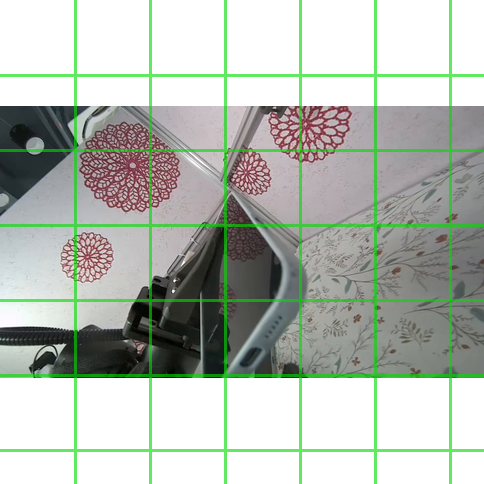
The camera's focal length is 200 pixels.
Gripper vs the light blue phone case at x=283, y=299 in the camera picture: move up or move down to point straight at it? up
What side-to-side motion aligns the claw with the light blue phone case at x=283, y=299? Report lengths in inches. 0.9 in to the right
